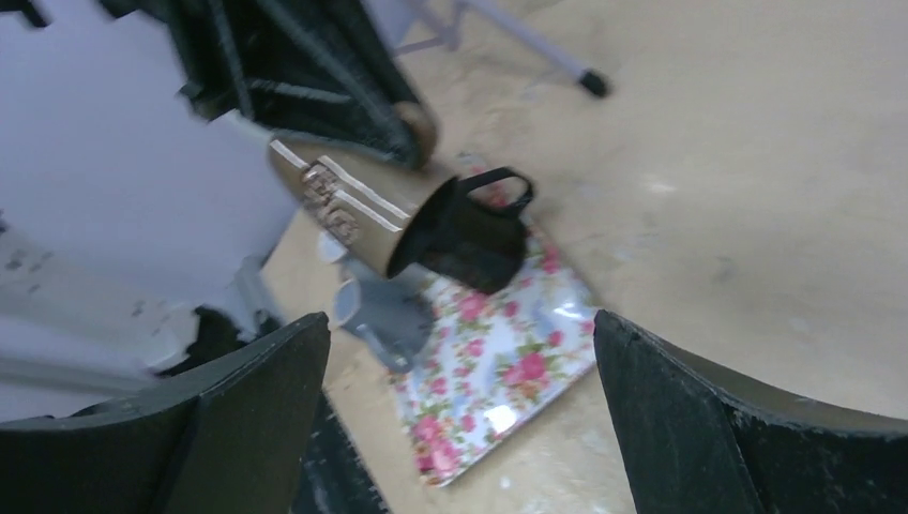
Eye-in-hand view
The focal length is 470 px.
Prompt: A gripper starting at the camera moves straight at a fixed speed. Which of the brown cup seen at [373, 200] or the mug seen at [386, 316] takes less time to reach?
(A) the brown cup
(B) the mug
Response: A

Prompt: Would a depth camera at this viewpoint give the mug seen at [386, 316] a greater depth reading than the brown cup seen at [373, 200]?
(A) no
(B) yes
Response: B

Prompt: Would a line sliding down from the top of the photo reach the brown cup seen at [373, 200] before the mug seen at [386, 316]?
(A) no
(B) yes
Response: B

